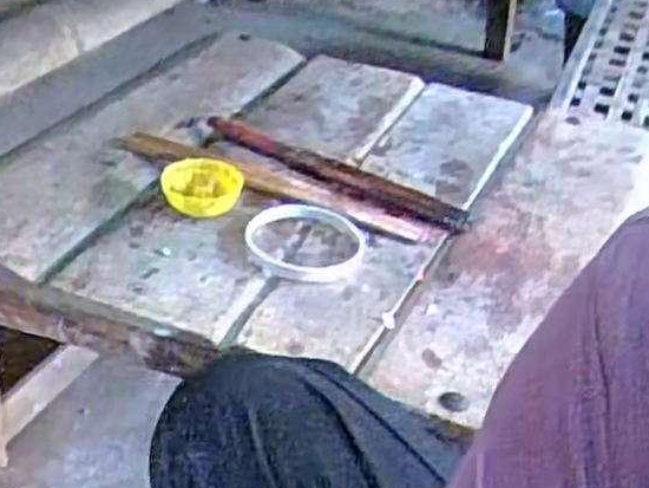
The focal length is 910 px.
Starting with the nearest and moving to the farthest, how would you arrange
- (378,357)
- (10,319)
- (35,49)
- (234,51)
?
(378,357), (10,319), (35,49), (234,51)

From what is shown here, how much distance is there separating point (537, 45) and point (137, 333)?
64.17 inches

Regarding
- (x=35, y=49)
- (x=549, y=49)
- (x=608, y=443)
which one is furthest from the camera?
(x=549, y=49)

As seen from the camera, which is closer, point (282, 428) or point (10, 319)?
point (282, 428)

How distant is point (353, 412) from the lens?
0.533 m

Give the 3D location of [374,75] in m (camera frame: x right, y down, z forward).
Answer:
(0.054, -0.182, 0.979)

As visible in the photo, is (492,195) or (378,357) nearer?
(378,357)

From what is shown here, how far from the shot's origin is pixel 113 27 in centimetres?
99.0

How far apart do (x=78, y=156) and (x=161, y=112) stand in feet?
0.367

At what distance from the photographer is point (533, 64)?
79.86 inches

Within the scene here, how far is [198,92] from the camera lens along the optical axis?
90.2 centimetres

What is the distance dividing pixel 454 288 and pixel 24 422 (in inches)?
19.36

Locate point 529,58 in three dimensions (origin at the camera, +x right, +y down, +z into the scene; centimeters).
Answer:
(45.3, -41.0, 202.0)

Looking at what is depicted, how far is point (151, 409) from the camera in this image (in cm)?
95.8

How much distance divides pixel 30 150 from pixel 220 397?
1.188 ft

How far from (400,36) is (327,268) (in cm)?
135.9

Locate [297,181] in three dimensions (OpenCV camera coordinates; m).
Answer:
(-0.022, -0.052, 0.759)

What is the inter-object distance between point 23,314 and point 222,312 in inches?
5.91

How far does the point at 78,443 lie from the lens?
923mm

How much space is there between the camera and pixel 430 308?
25.17 inches

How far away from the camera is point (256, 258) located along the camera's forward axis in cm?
66.6

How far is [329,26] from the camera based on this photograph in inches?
75.05

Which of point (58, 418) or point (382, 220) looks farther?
point (58, 418)
